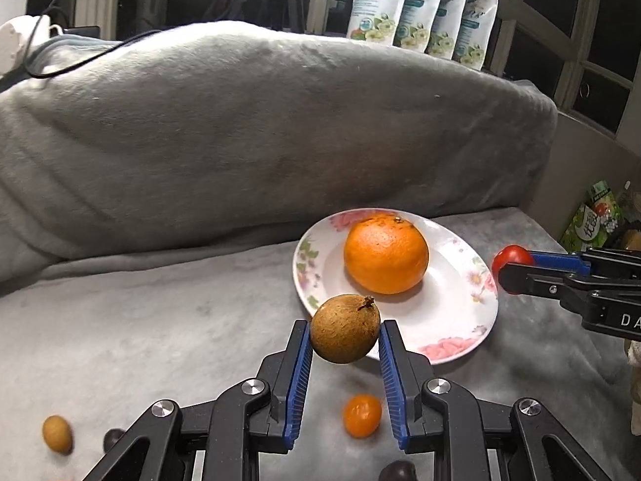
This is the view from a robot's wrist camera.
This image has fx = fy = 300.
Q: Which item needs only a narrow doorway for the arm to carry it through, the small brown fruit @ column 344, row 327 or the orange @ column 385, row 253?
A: the small brown fruit
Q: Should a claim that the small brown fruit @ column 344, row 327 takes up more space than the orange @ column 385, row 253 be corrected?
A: yes
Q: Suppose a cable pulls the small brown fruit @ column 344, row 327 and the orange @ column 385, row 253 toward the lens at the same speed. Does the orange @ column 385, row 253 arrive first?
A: no
